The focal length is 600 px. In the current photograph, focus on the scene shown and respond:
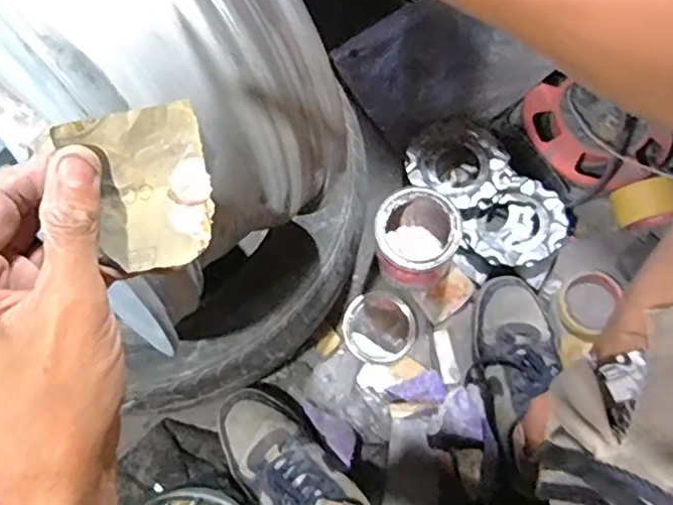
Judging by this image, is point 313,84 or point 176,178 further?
point 313,84

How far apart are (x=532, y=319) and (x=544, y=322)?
0.056 feet

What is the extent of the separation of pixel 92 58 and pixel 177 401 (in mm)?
396

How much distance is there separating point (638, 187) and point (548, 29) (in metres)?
0.52

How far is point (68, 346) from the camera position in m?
0.21

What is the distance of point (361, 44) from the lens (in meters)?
0.87

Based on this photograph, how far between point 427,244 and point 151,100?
0.45 metres

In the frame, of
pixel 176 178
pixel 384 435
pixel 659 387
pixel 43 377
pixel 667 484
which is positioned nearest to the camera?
pixel 43 377

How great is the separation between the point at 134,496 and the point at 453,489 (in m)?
0.39

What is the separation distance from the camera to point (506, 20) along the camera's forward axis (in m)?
0.36

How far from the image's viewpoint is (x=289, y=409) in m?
0.76

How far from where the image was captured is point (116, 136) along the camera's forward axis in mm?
240

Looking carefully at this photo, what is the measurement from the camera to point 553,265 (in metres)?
0.83

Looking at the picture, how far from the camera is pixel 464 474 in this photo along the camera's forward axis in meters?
0.77

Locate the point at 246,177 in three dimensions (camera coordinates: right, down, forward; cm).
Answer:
(-7.2, -6.0, 47.8)

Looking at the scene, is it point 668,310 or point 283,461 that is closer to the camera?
point 668,310

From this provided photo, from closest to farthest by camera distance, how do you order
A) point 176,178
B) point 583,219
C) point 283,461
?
point 176,178 < point 283,461 < point 583,219

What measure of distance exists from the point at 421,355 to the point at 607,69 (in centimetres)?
51.9

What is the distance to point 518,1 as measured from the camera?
0.35 metres

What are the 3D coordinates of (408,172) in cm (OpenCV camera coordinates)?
(10.1, -11.2, 84.0)

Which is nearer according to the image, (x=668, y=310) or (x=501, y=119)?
(x=668, y=310)

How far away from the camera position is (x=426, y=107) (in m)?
0.85

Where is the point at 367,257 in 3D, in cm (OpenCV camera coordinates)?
(4.3, 0.6, 84.7)
